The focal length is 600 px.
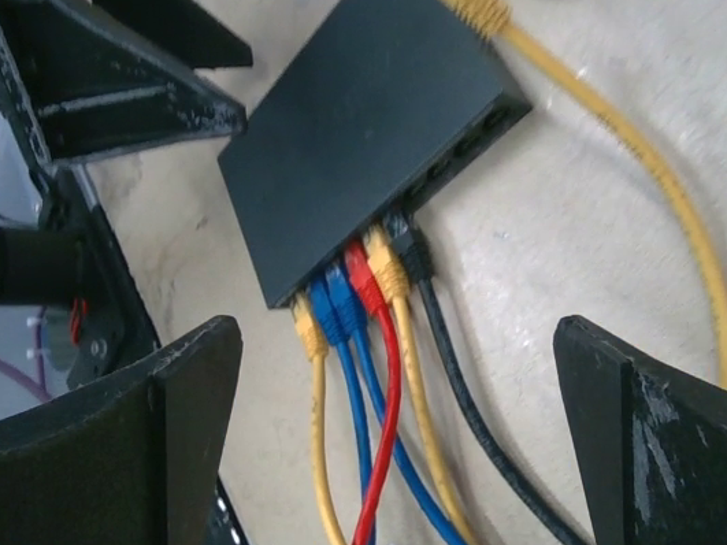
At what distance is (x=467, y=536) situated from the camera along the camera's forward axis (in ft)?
0.779

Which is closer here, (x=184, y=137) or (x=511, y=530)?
(x=511, y=530)

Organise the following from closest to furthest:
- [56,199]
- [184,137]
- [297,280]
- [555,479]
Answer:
[555,479] < [184,137] < [297,280] < [56,199]

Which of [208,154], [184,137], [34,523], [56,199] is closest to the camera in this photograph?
[34,523]

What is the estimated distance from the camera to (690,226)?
0.181 m

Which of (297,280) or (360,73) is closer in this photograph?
(360,73)

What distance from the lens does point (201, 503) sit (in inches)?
4.78

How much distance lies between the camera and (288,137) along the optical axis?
0.974 ft

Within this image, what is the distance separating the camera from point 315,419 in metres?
0.264

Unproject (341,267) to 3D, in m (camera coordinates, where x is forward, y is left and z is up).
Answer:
(0.280, 0.010, 0.002)

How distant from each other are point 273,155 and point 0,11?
0.127 metres

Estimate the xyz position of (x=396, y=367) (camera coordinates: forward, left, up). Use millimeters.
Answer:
(250, -14, -40)

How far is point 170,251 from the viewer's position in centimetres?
42.5

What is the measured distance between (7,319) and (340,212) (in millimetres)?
519

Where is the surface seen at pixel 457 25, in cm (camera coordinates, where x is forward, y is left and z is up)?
(22.6, -3.7, 9.5)

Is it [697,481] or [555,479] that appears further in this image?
[555,479]

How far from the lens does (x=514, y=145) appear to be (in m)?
0.235

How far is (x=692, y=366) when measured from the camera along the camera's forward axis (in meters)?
0.186

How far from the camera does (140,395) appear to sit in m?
0.096

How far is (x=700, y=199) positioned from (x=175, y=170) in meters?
0.343

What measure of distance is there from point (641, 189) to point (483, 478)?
128 mm

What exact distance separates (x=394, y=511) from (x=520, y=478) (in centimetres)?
7.4

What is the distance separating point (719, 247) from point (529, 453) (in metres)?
0.102
